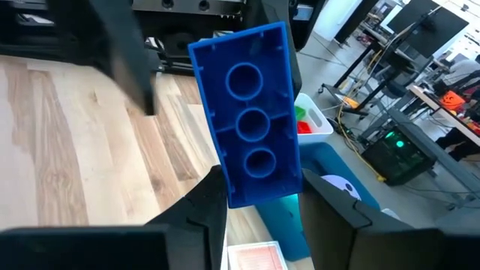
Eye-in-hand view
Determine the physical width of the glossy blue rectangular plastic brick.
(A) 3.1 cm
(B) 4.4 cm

A

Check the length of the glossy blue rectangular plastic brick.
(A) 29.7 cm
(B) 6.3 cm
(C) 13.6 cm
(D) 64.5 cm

B

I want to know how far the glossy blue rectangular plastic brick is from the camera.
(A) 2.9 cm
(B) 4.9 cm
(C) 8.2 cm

C

